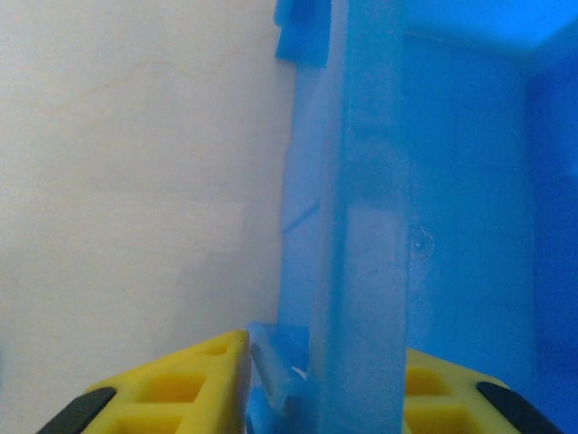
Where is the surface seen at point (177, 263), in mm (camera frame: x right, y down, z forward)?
(-46, 19, 147)

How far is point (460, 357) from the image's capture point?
16.2cm

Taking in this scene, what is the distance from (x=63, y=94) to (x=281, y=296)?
0.125m

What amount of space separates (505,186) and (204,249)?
0.153m

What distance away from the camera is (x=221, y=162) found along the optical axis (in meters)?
0.158

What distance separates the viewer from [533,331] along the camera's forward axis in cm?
17.2

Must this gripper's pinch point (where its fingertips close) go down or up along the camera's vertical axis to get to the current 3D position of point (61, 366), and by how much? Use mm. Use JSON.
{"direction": "down", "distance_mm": 22}

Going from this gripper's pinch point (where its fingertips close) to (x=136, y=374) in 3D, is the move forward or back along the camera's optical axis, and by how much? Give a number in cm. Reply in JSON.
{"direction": "back", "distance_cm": 2.4}

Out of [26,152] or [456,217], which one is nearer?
[26,152]

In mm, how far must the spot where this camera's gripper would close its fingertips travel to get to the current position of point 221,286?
63

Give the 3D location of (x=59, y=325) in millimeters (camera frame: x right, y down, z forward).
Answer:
(-89, 42, 135)

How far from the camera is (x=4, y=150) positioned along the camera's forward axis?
141mm

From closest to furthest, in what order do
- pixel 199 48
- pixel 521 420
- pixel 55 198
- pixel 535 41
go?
pixel 521 420 → pixel 55 198 → pixel 199 48 → pixel 535 41

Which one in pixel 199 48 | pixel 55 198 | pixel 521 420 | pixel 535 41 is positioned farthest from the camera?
pixel 535 41

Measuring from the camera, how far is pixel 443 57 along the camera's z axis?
0.185 meters

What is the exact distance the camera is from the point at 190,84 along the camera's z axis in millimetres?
161

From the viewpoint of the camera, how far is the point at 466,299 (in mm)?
167

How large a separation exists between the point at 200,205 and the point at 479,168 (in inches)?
5.45

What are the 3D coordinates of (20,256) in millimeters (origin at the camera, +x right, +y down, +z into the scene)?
(-105, 15, 136)

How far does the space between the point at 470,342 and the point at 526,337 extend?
0.032 metres

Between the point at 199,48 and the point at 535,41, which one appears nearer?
the point at 199,48

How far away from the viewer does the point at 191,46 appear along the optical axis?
164mm

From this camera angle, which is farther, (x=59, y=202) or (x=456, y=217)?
(x=456, y=217)

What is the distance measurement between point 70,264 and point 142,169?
4.7 centimetres

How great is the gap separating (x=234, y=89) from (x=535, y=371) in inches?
7.71

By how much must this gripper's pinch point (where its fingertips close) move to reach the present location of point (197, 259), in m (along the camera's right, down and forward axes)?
(-0.040, -0.017, 0.055)

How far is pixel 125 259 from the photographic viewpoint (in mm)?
144
